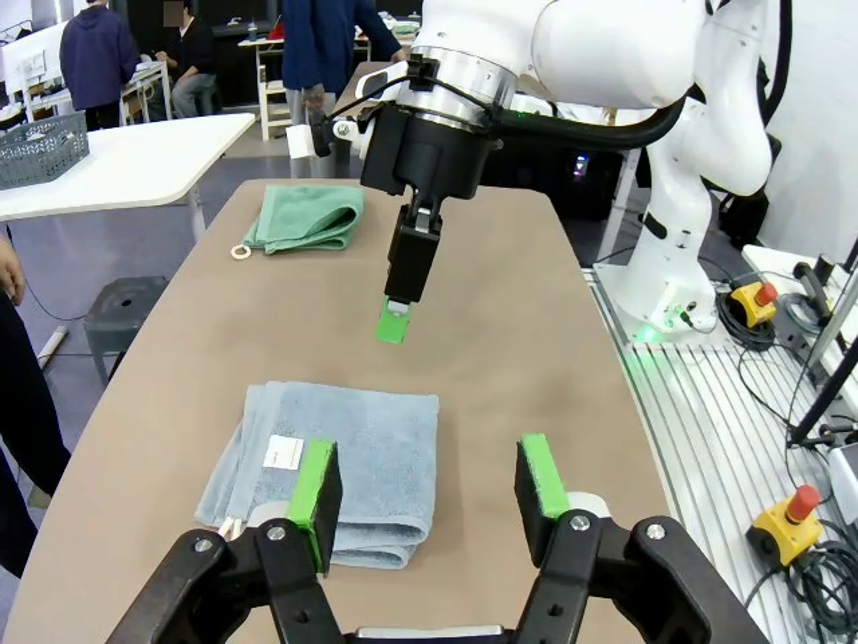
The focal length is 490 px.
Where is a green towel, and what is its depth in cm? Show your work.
Pixel: (302, 218)
Edges: (256, 220), (358, 220)
Size in pixels = 358 − 256 = 102 px
Actual size ≈ 16.3 cm
Distance from the camera = focal length × actual size ÷ size in pixels = 490 × 16.3 ÷ 102 = 78.3 cm
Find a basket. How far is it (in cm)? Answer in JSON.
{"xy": [36, 153], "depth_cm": 91.0}
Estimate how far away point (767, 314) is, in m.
0.812
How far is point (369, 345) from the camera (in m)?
0.556
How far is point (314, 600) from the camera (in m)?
0.080
